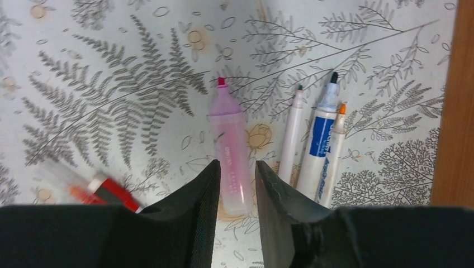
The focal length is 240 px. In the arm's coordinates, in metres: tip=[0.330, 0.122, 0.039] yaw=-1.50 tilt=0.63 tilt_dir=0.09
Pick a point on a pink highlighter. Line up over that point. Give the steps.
Pink highlighter: at (227, 122)
Where the gripper would land: (238, 154)
Offset right in the picture ≈ -0.007 m
Offset up in the picture ≈ 0.024 m
Picture right, in the arm's axes = (cos(yaw), sin(yaw)) = (cos(-1.50), sin(-1.50)) = (0.071, -0.997)
Picture up, in the arm's axes = (-sin(yaw), cos(yaw)) = (0.997, 0.071)
Move = offset right * picture right + offset up * picture up = -0.007 * (0.071, -0.997) + 0.024 * (0.997, 0.071) = (0.023, 0.009) m
New position = tip + move = (0.330, 0.122) + (0.023, 0.009) = (0.353, 0.131) m
Distance to move = sqrt(0.023^2 + 0.009^2) = 0.025 m
Already lined up (within 0.02 m)? 0.025 >= 0.02, so no
